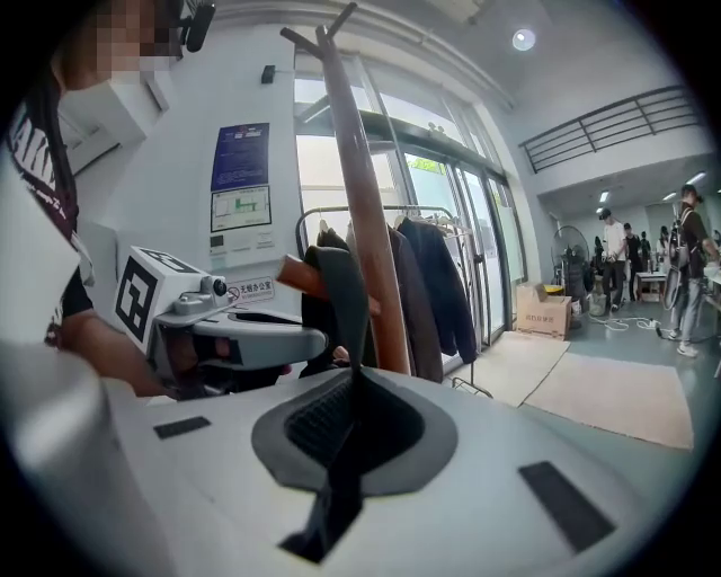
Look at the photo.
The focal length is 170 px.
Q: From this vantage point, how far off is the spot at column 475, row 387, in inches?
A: around 49.3 inches
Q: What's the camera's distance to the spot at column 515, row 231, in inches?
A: around 91.4 inches
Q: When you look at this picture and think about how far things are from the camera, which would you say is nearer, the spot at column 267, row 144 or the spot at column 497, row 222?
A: the spot at column 267, row 144
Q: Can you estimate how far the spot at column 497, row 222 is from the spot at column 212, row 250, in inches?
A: around 121.1 inches
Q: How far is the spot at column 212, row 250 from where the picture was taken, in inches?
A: around 24.6 inches
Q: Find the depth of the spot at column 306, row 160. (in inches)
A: around 44.6 inches
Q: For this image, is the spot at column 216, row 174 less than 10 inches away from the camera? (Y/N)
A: N
